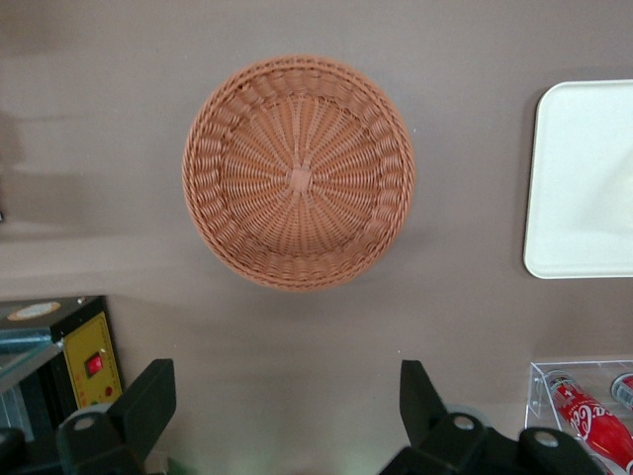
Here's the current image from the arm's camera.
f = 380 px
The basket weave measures 11 inches across.
